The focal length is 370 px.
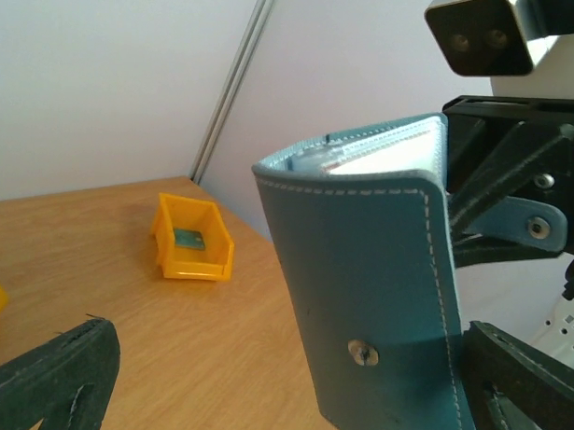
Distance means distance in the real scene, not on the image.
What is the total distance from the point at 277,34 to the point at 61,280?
670 mm

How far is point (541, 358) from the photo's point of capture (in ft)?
0.238

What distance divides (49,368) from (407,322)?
0.076 meters

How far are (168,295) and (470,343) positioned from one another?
57.8cm

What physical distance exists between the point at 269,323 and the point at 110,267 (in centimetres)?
28.6

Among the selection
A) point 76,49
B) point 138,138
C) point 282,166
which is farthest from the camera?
point 138,138

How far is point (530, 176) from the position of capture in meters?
0.150

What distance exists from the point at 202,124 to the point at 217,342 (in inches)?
22.25

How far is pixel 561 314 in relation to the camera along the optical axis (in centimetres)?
41.9

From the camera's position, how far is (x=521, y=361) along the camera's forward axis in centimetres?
7.1

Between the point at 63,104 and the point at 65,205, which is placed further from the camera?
the point at 65,205

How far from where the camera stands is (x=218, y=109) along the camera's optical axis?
92.5 centimetres

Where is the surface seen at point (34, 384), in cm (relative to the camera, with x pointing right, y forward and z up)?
(-4.6, 6.5, -3.1)

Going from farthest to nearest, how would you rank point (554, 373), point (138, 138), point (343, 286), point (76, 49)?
point (138, 138) → point (76, 49) → point (343, 286) → point (554, 373)

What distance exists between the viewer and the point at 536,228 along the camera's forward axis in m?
0.161

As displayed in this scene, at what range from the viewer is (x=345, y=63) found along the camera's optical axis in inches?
30.47

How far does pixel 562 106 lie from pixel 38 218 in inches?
27.80

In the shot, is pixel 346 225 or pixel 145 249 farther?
pixel 145 249

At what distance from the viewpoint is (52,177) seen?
0.665 meters

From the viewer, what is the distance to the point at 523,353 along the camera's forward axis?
74 mm

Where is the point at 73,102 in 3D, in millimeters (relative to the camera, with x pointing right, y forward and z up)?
(-362, 610, 191)

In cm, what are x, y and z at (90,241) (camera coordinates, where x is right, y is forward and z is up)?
(-33.7, 62.1, -4.5)

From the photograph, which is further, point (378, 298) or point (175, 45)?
point (175, 45)
